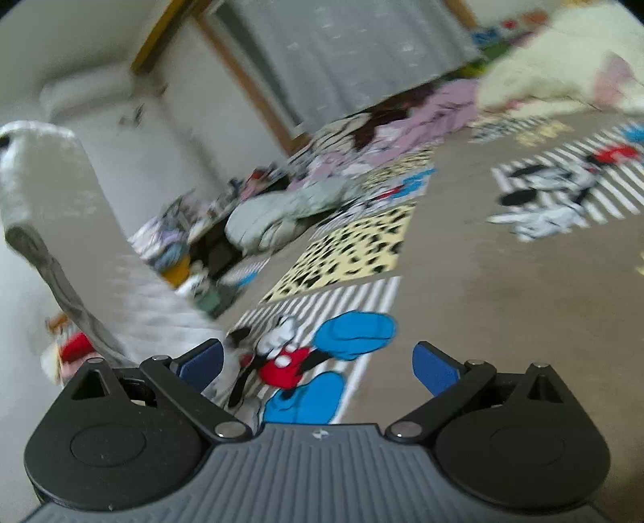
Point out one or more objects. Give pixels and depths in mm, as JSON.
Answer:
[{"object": "bed", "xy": [502, 281], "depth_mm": 240}]

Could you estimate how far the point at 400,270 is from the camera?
375 mm

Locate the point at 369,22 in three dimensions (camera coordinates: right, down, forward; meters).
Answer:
(0.276, -1.333, 1.170)

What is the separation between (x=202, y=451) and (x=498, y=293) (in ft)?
0.86

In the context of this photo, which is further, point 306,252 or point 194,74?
point 194,74

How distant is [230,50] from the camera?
64.76 inches

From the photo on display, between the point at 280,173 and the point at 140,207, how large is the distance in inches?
40.24

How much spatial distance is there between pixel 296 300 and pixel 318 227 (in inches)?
16.50

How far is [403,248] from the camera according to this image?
1.387ft

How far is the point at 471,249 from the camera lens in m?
0.31

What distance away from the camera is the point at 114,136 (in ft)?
5.46

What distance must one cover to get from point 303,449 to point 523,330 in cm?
20.5

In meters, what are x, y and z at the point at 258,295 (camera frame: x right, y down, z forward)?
(-0.129, 0.053, 0.637)

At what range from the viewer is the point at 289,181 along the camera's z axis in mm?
2037

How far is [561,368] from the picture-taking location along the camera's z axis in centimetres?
13.6

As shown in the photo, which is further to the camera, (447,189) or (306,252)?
(306,252)

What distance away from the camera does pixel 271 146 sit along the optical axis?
77.62 inches

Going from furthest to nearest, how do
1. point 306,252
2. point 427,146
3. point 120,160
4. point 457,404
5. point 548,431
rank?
point 120,160, point 427,146, point 306,252, point 457,404, point 548,431
